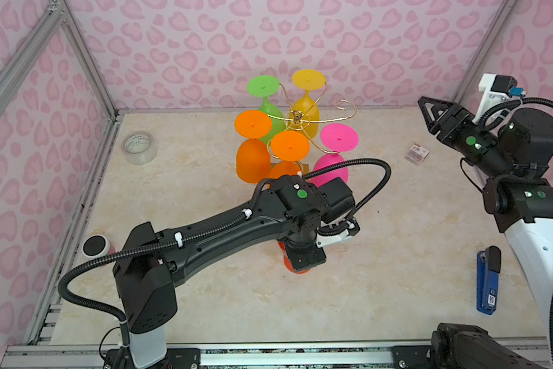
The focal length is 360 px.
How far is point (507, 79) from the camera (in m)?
0.587
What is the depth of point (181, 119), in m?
1.216
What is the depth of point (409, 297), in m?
0.844
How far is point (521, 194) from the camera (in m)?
0.504
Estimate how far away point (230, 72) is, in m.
1.151
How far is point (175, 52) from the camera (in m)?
1.095
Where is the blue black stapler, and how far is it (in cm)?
(487, 283), 82.9 cm
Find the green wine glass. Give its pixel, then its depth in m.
(265, 86), 0.823 m
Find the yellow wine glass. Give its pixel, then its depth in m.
(305, 120), 0.766 m
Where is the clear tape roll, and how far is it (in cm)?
(139, 148), 112.5 cm
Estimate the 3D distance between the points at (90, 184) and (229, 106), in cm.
50.7
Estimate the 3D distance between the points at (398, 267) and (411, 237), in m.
0.092
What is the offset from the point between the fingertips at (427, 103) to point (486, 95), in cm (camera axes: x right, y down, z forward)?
5.8, -0.3, -9.2
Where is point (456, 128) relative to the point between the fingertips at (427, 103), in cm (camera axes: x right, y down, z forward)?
0.5, 5.2, -9.7
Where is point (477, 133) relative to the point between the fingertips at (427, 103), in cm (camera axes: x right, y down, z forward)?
4.0, 6.2, -10.0
